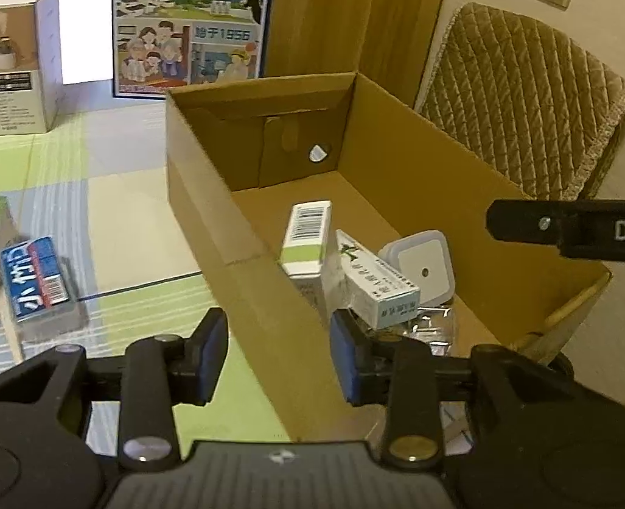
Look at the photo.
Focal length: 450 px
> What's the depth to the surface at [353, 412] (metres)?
0.204
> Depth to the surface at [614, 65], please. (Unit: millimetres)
602
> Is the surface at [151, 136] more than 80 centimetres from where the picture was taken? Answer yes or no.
no
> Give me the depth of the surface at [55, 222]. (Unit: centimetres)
40.5
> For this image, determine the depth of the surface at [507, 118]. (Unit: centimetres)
76.3
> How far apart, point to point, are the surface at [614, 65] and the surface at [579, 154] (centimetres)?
17.6
